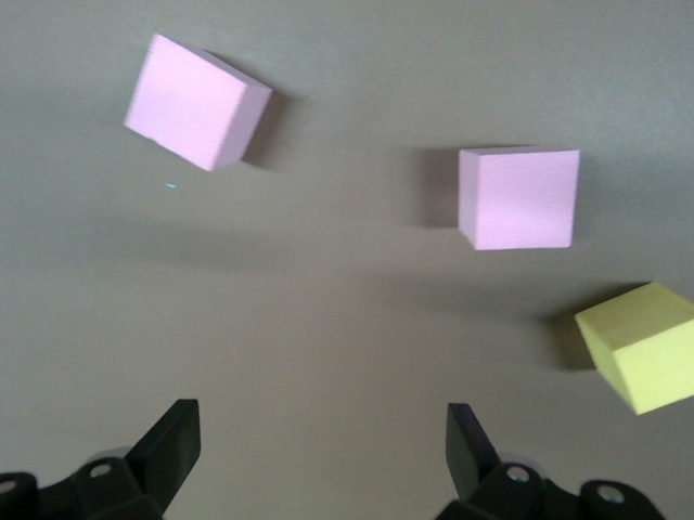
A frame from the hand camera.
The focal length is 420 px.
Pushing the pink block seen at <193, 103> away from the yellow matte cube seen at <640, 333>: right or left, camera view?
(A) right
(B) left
B
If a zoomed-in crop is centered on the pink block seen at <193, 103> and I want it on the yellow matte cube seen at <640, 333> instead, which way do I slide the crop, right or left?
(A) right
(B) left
A
